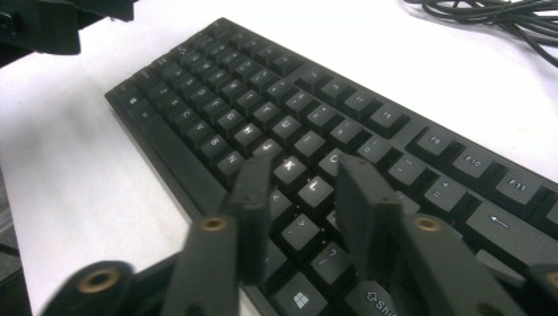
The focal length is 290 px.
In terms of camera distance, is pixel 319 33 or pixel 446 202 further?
pixel 319 33

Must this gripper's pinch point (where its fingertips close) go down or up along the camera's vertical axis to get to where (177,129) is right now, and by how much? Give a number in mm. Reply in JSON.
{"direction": "up", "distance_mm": 26}

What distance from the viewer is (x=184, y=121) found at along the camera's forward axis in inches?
7.50

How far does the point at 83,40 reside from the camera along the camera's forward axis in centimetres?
33.9

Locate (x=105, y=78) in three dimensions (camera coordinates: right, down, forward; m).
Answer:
(-0.170, -0.078, 0.280)

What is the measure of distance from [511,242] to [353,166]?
0.075m

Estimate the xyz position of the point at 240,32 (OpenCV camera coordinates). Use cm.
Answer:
(-3.2, -10.5, 23.9)

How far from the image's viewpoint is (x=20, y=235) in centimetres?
18.6

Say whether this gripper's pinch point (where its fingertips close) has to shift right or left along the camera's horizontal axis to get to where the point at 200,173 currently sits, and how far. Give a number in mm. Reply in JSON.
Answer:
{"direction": "left", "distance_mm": 53}

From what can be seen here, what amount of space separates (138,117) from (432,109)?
200mm

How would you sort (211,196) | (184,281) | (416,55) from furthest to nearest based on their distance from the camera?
(416,55) > (211,196) > (184,281)

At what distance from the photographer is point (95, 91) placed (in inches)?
10.58

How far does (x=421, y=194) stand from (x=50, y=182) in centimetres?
24.6

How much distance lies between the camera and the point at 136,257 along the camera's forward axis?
0.528ft

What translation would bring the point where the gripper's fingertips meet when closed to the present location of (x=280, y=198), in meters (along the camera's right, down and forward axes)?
(-0.008, 0.013, 0.029)

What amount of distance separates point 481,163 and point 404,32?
149 millimetres

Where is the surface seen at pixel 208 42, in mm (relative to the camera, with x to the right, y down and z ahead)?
(-59, -97, 241)

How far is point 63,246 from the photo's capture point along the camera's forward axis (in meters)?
0.174

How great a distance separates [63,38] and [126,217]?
0.341 ft

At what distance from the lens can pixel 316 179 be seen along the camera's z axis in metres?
0.143

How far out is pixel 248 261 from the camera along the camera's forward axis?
71 mm

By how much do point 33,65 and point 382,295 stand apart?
41.8 centimetres

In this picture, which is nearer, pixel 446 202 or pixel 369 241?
pixel 369 241

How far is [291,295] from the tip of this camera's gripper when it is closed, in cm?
5.0

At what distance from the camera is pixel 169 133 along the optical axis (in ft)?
0.619

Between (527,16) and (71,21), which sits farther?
(527,16)

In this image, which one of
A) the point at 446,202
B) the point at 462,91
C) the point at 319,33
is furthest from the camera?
the point at 319,33
